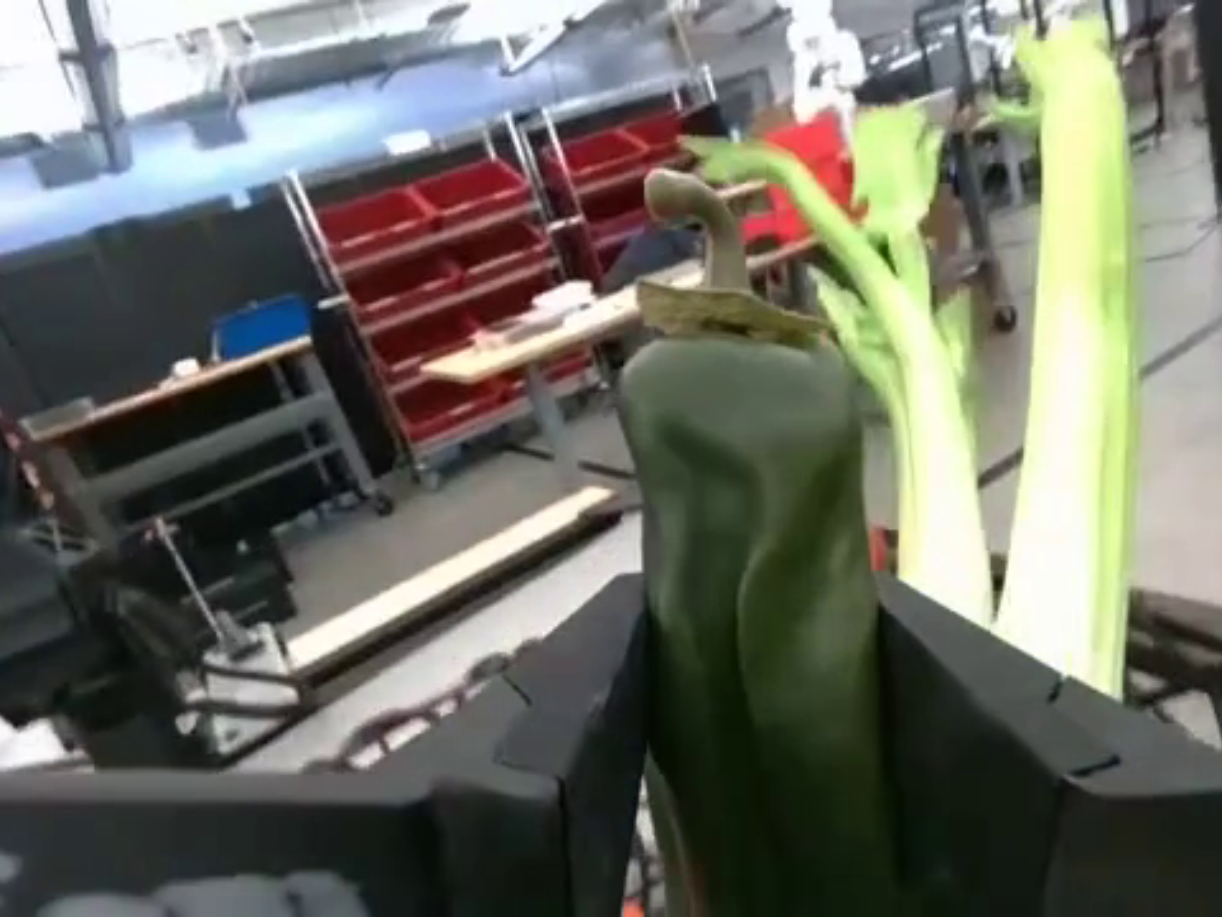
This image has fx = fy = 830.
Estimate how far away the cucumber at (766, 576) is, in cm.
9.3
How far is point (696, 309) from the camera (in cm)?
9.8
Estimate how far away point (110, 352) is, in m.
3.59
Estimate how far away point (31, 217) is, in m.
3.80
